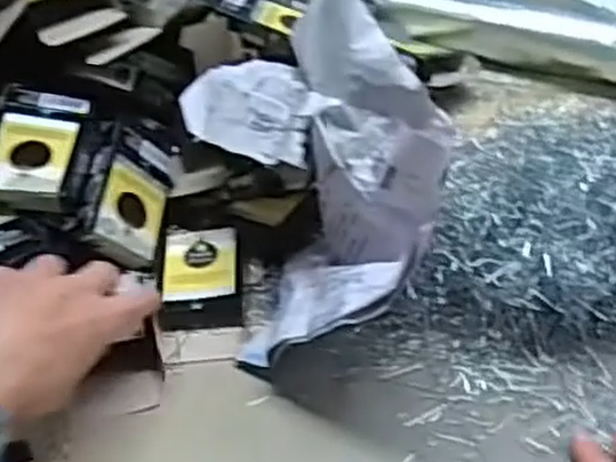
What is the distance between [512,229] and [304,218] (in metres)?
0.158

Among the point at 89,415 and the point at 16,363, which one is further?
the point at 89,415

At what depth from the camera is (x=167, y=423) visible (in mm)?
472

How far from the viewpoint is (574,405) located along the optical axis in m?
0.455

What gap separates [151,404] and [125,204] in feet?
0.462

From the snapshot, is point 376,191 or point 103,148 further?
point 103,148

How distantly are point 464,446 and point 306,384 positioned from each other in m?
0.099

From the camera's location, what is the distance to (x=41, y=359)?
0.388 metres

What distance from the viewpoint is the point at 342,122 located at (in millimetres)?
484

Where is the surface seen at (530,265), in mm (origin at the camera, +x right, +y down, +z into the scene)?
(128, 20, 464)

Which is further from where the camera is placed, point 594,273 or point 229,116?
point 229,116

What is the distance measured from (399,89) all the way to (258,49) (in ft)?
0.705

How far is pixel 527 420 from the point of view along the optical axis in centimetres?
45.2

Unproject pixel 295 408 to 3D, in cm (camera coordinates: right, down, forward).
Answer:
(-0.7, 10.3, 47.4)

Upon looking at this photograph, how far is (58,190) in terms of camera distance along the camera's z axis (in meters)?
0.519

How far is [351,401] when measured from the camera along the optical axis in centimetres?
47.4

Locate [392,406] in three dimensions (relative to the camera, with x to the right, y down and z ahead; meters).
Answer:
(0.049, 0.101, 0.469)

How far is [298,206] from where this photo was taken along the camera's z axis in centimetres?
57.6

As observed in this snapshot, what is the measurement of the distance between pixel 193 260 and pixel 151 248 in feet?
0.114

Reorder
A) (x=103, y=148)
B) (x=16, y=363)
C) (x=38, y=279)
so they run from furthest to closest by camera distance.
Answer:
(x=103, y=148), (x=38, y=279), (x=16, y=363)

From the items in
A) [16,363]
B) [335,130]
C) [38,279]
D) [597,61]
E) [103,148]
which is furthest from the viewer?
[597,61]

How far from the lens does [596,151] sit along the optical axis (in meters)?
0.471

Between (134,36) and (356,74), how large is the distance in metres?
0.190
